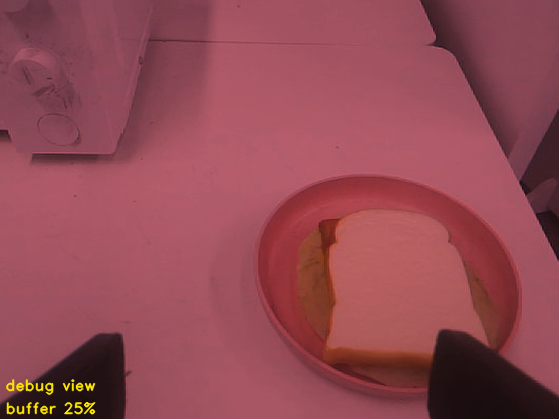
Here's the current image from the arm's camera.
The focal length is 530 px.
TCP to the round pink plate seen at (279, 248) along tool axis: 0.312 meters
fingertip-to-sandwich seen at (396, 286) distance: 0.272 meters
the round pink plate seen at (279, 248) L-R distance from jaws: 0.008 meters right
